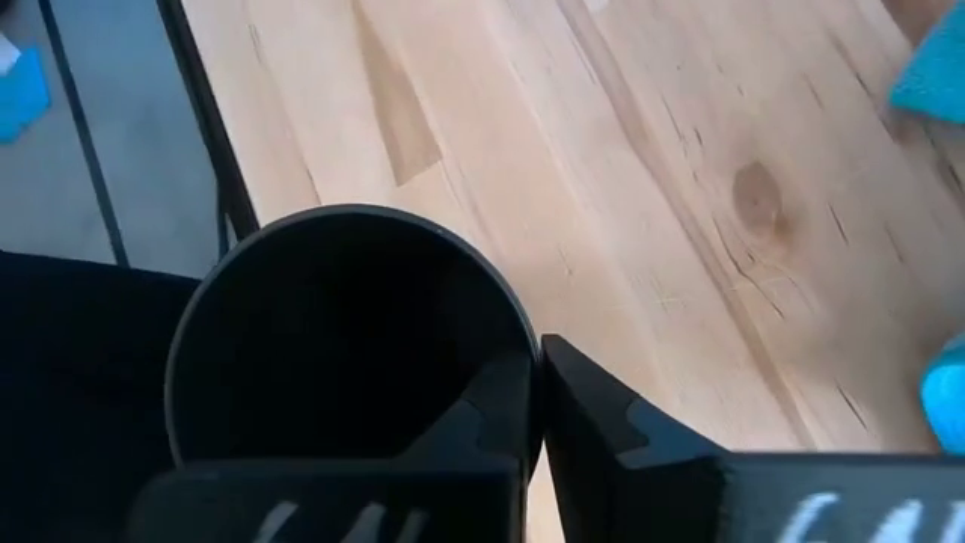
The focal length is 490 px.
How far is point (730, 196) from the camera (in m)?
0.198
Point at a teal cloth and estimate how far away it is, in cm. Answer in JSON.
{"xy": [24, 98], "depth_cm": 214.6}
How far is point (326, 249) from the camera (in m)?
0.121
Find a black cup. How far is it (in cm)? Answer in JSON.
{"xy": [350, 317], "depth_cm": 14.3}
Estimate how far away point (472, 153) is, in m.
0.246
